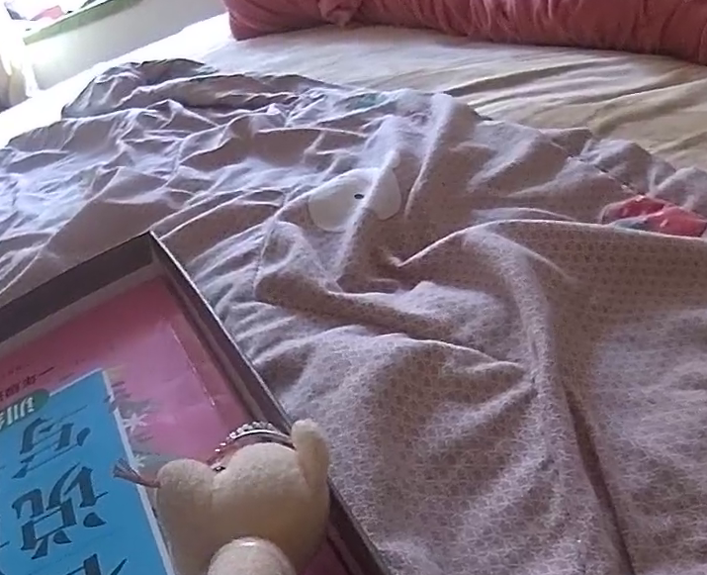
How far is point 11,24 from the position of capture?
2216 millimetres

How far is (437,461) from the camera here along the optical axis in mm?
183

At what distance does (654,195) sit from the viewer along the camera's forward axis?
296 mm

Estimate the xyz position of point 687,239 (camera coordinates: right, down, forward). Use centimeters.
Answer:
(14.3, -3.0, 23.7)

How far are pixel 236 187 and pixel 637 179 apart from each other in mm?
276

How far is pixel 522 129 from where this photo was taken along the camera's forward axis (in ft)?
1.214

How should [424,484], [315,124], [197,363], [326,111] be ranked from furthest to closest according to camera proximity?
[326,111], [315,124], [197,363], [424,484]

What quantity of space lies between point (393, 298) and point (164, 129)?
45.9 cm

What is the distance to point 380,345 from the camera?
21.6cm

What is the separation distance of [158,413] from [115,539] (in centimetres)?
6.4

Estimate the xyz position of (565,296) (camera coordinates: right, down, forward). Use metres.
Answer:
(0.083, 0.000, 0.232)

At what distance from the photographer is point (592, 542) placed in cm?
14.8

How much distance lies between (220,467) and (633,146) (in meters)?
0.298

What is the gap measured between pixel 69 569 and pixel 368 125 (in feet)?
1.239

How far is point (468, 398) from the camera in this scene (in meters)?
0.202

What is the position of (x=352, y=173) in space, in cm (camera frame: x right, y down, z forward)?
(0.1, -7.2, 38.3)

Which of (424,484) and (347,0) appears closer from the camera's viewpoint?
(424,484)

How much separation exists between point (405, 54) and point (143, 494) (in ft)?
2.175

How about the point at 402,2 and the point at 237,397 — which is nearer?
the point at 237,397

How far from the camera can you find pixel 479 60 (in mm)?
652

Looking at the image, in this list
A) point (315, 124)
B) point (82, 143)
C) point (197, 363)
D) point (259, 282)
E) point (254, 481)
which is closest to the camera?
point (254, 481)

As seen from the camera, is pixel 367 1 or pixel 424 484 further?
pixel 367 1

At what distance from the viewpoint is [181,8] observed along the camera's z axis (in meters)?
2.731
